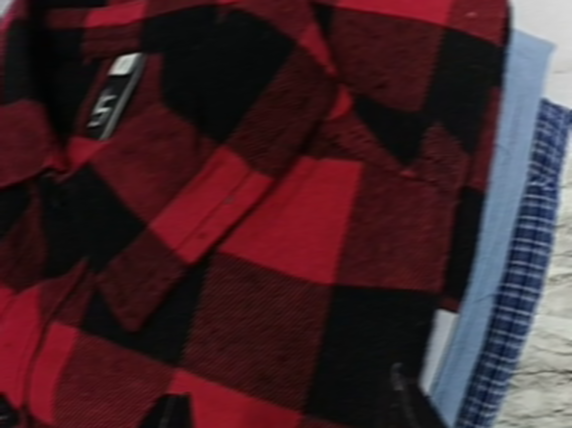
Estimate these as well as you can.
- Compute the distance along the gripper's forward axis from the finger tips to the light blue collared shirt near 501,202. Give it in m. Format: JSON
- {"result_m": 0.091}
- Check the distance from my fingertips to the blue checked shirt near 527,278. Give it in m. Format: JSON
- {"result_m": 0.126}
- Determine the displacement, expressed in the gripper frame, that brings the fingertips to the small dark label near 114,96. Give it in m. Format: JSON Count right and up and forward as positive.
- {"right_m": -0.060, "up_m": 0.022, "forward_m": 0.124}
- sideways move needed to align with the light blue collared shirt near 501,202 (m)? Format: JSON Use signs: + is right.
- {"right_m": 0.086}
